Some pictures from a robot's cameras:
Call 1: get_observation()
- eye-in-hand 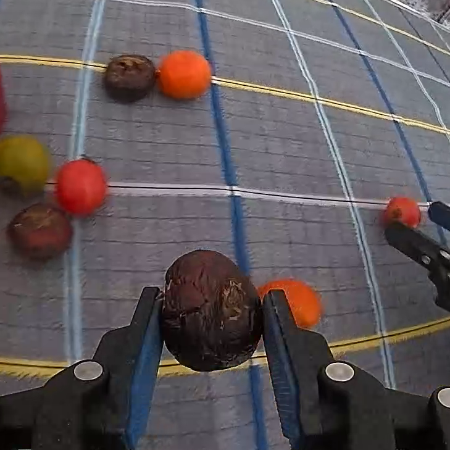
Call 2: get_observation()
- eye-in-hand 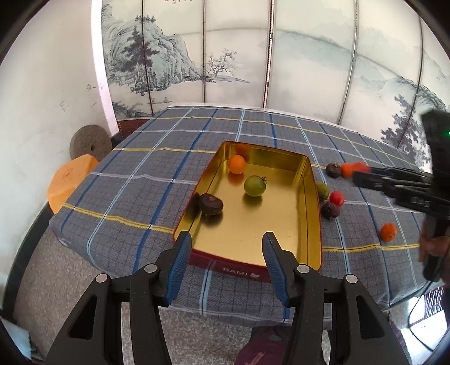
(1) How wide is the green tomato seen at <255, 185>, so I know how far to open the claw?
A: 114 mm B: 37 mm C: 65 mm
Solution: B
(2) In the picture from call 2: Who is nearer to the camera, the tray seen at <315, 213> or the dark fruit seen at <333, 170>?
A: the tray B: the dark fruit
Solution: A
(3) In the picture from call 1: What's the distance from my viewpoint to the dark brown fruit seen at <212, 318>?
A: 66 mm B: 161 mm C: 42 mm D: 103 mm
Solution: D
